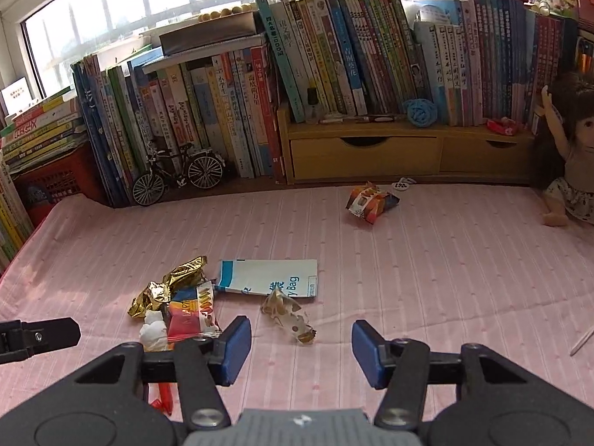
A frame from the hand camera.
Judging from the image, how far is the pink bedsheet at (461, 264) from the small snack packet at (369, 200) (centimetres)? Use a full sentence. distance from the pink bedsheet at (461, 264) to the small snack packet at (369, 200) is roughly 15.3 centimetres
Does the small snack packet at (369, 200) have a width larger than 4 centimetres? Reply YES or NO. YES
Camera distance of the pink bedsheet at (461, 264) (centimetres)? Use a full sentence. From where the picture was taken, the pink bedsheet at (461, 264) is about 37.6 centimetres away.
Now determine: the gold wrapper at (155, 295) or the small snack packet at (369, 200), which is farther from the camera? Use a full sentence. Measured from the camera, the farther of the gold wrapper at (155, 295) and the small snack packet at (369, 200) is the small snack packet.
